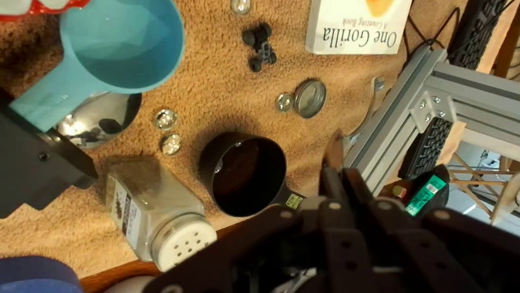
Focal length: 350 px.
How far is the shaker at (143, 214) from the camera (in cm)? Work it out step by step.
Physical size ≈ 5.3 cm
Opposite edges: (120, 229), (186, 187)
Size in the image = √((186 − 120)² + (229 − 187)²) = 78 px
Depth = focal length × physical size ÷ size in the image = 350 × 5.3 ÷ 78 = 23.8 cm
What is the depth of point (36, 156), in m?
0.185
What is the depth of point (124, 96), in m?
0.230
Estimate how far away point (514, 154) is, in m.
2.325
